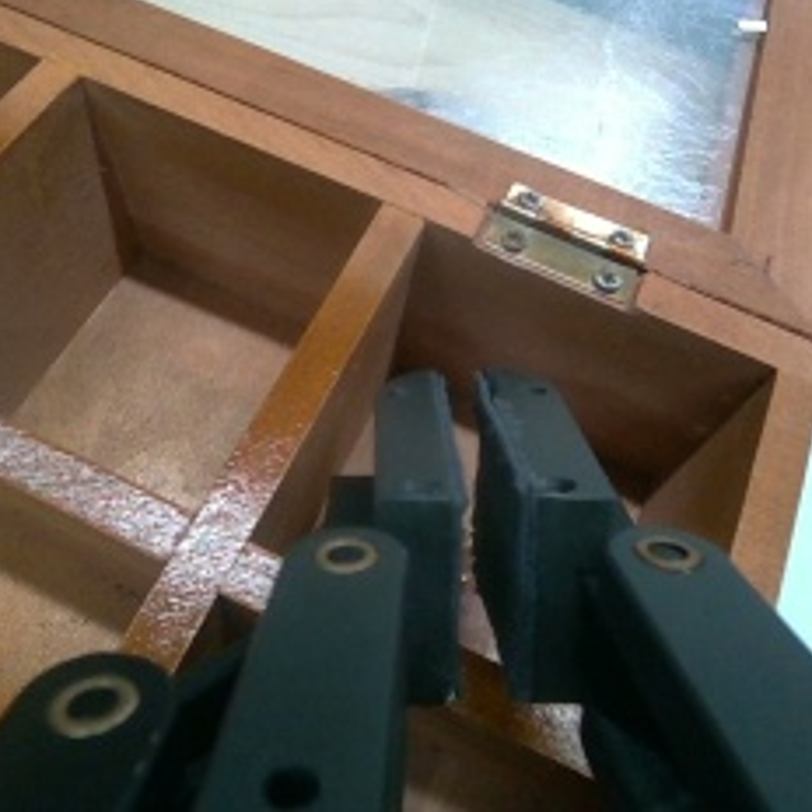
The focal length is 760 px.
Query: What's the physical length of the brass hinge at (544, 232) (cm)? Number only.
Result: 2.5
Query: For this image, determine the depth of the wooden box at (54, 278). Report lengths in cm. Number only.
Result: 14.2
